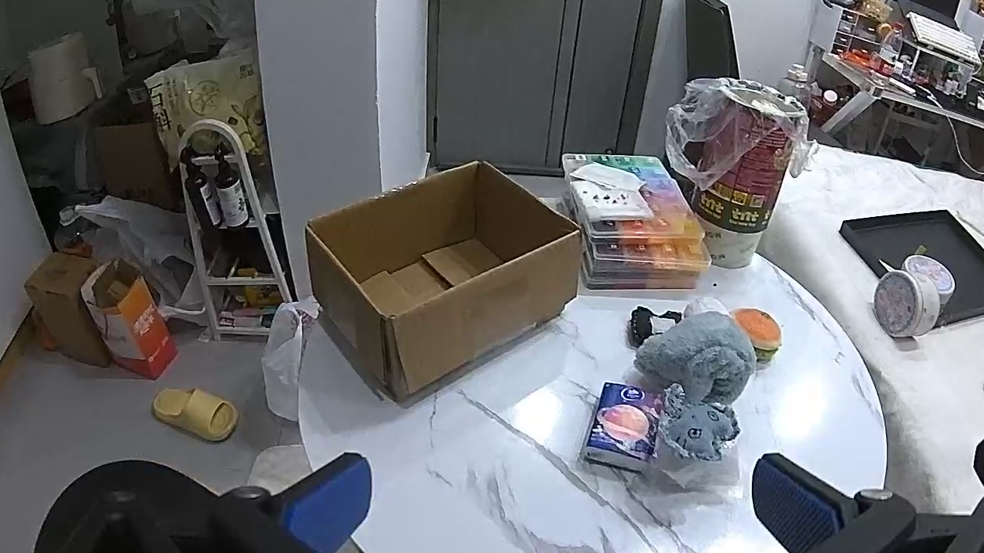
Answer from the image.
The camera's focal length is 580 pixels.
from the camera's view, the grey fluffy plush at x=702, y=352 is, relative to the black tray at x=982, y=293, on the left.
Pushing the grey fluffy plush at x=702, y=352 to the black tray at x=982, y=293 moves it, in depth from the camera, farther
